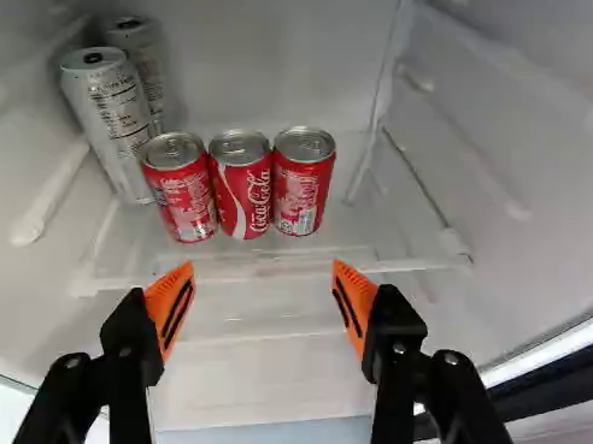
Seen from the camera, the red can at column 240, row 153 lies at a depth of 25.0 cm.
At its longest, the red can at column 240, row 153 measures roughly 10.8 cm.
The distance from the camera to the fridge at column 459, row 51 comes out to 28.5 cm.
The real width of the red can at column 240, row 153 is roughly 5.3 cm.
